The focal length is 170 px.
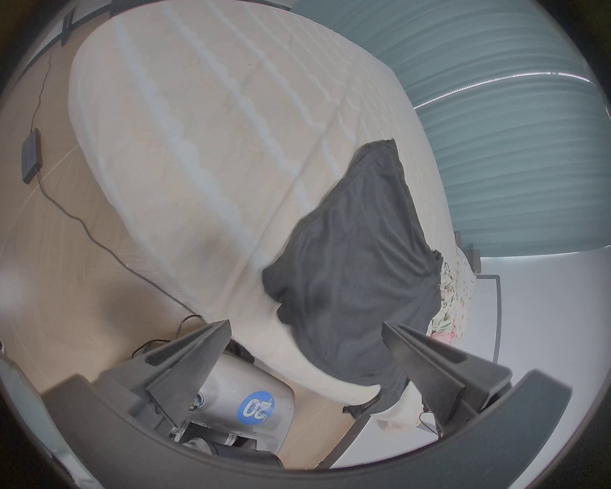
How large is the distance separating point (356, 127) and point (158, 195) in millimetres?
307

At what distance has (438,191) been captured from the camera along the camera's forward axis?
747 millimetres

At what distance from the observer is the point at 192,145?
10.3 cm

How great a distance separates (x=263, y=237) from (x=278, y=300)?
60 mm

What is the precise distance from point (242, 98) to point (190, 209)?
12.4 centimetres

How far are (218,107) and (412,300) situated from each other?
19.72 inches

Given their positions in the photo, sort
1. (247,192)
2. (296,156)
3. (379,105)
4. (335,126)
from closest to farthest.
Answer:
(247,192) < (296,156) < (335,126) < (379,105)

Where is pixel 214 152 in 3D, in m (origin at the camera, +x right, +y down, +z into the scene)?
(-0.074, -0.076, 0.114)

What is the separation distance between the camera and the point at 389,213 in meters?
0.281

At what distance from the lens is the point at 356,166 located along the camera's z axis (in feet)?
0.743

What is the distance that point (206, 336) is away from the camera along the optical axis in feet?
0.218

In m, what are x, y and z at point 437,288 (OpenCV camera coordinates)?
(0.488, 0.162, 0.497)

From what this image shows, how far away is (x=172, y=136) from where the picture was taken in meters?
0.092

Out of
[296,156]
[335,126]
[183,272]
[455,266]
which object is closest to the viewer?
[183,272]

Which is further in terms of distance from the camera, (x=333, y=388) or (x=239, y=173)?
(x=333, y=388)

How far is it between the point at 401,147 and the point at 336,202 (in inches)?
15.41

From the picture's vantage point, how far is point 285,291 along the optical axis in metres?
0.151

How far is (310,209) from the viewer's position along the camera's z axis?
0.176 metres

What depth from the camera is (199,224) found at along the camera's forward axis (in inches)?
4.40

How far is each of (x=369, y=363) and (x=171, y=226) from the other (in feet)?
1.105

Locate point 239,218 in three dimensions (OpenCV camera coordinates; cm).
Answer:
(-5.4, -2.1, 12.9)

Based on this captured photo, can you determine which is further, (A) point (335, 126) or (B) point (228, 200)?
(A) point (335, 126)

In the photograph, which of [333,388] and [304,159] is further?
[333,388]
